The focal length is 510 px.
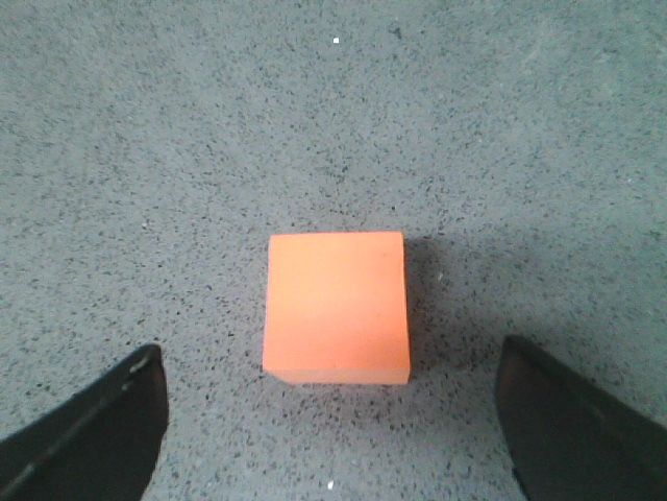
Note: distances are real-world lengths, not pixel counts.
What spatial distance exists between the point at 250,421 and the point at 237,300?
0.065 m

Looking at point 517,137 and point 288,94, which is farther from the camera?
point 288,94

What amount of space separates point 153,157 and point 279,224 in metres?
0.098

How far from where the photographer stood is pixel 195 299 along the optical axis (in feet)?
0.952

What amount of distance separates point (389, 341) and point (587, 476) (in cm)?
13.4

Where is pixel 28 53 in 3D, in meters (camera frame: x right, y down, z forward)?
(-0.218, -0.133, 0.374)

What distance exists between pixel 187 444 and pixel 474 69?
278mm

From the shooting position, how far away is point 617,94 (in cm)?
31.5

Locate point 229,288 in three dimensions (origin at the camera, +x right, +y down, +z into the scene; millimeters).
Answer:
(-57, 28, 290)

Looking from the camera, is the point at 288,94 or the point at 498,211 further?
the point at 288,94

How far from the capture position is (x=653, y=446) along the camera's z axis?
7.2cm

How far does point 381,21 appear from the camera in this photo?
1.165ft

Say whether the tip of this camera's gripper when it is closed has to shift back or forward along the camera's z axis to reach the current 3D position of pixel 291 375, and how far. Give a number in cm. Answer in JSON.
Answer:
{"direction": "forward", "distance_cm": 11.2}

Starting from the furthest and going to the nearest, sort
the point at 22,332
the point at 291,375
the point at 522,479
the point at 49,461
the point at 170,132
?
the point at 170,132 → the point at 22,332 → the point at 291,375 → the point at 522,479 → the point at 49,461

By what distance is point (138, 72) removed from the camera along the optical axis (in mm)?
358

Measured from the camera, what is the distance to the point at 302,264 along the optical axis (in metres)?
0.228

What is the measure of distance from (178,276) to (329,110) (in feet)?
0.460

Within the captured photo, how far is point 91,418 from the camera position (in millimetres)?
82

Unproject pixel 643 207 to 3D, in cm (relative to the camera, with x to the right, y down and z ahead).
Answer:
(17.3, -1.7, 28.6)

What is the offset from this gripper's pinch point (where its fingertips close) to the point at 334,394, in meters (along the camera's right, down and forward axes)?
(-0.001, 0.048, 0.147)

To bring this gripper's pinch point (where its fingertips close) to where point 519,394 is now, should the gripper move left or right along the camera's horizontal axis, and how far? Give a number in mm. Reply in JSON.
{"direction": "right", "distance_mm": 35}

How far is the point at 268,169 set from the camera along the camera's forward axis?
1.044ft

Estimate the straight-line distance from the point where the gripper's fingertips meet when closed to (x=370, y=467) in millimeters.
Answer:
155

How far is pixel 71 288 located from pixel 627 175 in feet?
1.068

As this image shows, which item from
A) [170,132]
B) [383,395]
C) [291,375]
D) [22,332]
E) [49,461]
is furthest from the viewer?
[170,132]

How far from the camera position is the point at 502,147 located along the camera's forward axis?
1.012 feet

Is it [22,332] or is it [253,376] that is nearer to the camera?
[253,376]
